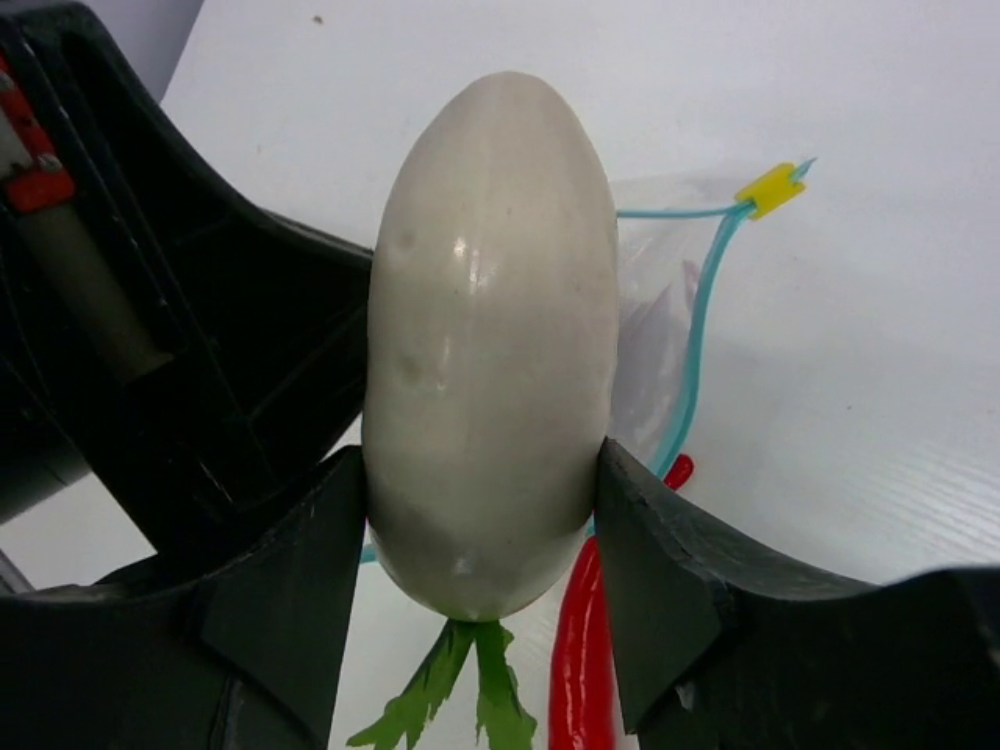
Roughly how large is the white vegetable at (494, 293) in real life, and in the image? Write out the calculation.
True size ≈ 12.8 cm
Opposite edges: (477, 620), (506, 74)
Size in pixels = √((506 - 477)² + (620 - 74)²) = 547 px
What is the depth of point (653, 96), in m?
0.335
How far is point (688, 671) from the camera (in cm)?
7.3
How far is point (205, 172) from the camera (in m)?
0.107
